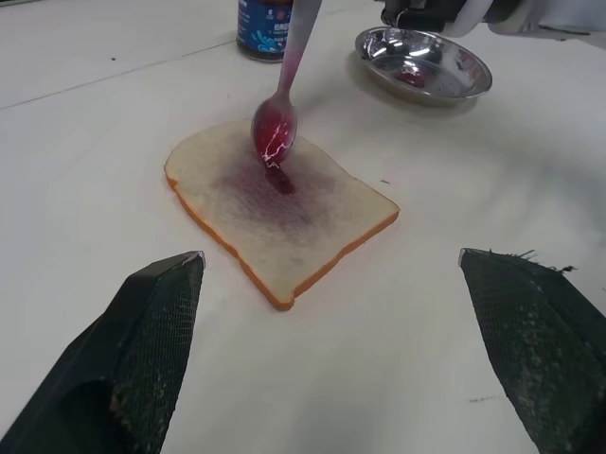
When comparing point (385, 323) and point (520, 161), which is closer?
point (385, 323)

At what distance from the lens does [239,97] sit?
1.020 feet

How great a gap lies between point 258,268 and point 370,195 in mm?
96

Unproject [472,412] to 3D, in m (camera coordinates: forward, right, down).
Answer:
(0.171, 0.077, 0.083)

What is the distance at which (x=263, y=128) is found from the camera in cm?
22.2

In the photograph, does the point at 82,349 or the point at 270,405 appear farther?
the point at 270,405

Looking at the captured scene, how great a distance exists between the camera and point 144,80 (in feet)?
1.00

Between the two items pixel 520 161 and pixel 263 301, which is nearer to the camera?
pixel 263 301

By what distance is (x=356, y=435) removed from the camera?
0.16 metres

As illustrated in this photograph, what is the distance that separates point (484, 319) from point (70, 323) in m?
0.17

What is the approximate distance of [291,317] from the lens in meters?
0.19

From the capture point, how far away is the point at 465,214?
0.27 metres

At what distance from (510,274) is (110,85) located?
0.32 m

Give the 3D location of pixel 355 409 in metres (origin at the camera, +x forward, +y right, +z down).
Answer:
(0.166, 0.023, 0.079)

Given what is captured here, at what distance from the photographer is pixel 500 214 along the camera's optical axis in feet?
0.89

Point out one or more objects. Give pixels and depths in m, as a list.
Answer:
- spoon (278, 104): 0.220 m

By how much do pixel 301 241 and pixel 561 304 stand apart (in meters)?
0.15

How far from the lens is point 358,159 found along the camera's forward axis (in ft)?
0.93
